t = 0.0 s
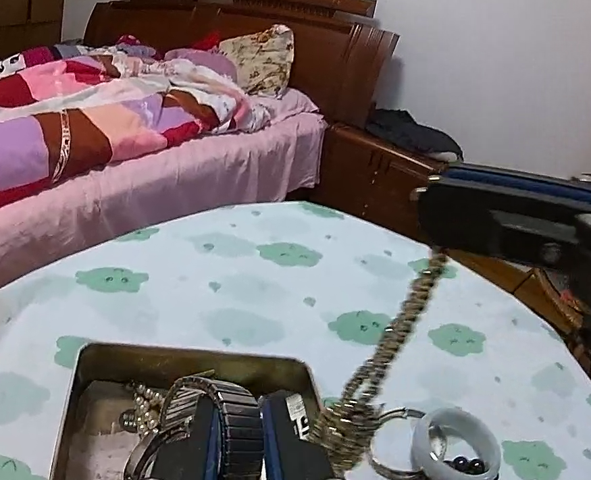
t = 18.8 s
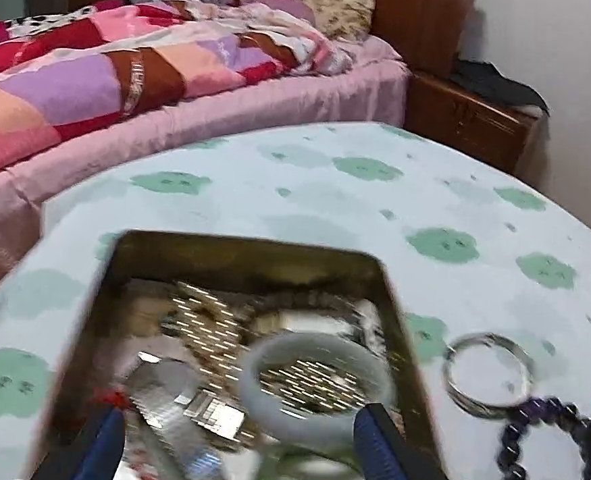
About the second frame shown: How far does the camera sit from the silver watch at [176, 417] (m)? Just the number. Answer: 0.150
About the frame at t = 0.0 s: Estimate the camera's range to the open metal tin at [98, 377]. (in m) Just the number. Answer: 0.239
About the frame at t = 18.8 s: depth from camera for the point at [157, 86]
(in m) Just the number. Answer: 0.880
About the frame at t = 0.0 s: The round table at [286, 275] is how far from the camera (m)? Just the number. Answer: 0.420
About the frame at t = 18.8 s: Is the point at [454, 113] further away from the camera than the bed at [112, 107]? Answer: yep
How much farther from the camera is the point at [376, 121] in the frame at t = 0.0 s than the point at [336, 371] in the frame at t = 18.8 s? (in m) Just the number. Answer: 1.592
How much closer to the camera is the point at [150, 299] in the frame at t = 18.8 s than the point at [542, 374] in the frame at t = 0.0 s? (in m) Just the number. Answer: 0.142
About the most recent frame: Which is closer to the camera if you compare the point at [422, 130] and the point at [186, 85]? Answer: point at [186, 85]
